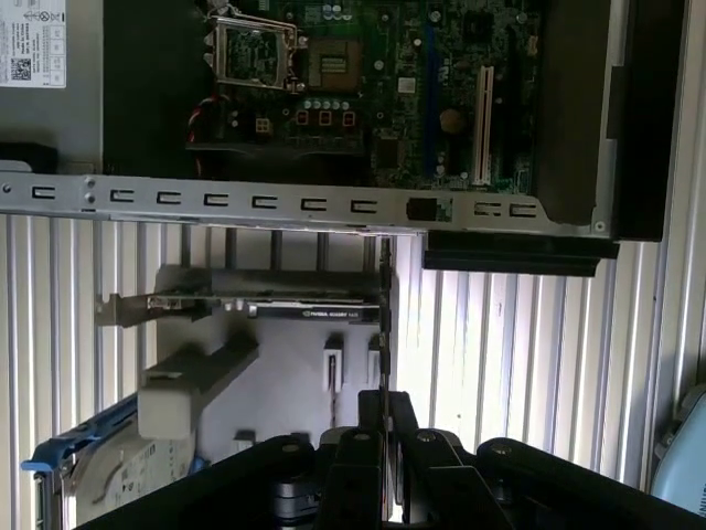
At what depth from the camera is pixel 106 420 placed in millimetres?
267

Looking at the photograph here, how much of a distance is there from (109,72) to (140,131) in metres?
0.036

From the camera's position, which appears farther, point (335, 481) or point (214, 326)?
point (214, 326)

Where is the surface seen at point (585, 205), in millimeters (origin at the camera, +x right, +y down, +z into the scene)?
(109, -30, 203)

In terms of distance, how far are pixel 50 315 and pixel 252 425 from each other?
0.668 feet

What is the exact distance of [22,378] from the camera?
387mm

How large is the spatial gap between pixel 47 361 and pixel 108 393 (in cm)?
6.1

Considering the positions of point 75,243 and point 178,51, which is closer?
point 178,51

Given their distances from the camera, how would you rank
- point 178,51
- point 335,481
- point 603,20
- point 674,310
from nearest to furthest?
1. point 335,481
2. point 603,20
3. point 178,51
4. point 674,310

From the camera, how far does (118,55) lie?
220 mm

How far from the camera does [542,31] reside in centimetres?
33.1

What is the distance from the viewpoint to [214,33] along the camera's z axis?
321mm

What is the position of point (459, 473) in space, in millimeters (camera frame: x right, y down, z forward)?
(24, 46, 98)

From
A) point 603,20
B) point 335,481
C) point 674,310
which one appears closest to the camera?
point 335,481

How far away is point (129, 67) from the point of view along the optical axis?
0.756ft

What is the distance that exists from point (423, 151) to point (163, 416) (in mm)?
257

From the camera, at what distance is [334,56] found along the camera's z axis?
34.1 cm

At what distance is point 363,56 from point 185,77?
13.5cm

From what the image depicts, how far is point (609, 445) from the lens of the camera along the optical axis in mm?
367

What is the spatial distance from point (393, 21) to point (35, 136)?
25.9 centimetres

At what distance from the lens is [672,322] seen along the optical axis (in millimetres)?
357

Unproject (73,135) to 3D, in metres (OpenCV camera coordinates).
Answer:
(-0.137, -0.066, 0.211)

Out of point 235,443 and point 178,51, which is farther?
point 235,443
